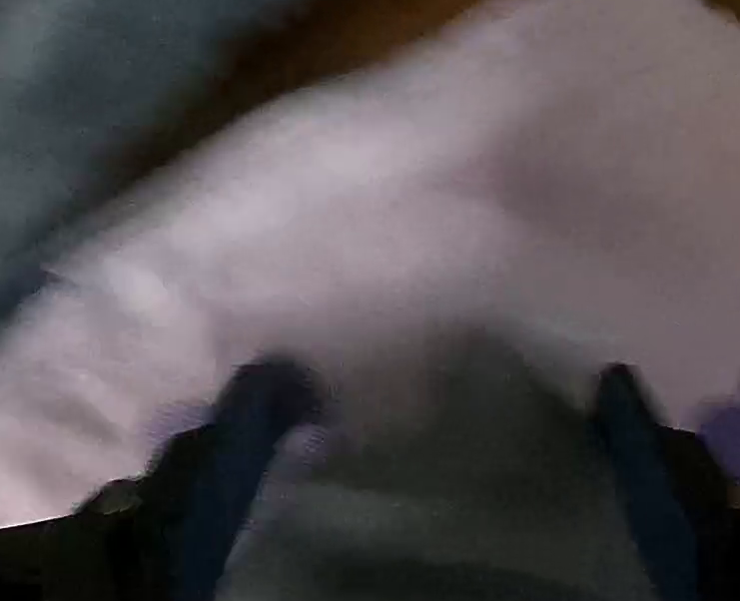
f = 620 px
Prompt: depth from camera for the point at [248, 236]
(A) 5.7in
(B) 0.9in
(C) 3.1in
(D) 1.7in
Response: A

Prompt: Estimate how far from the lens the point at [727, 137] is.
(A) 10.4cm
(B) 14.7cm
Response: B

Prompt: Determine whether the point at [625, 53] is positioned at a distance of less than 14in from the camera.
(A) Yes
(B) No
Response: A

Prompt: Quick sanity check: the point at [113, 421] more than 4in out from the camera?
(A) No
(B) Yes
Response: B

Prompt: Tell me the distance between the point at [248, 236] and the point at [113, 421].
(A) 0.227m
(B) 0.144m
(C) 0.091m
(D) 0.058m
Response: D

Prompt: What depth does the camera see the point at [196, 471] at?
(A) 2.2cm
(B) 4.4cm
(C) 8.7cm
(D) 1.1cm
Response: C

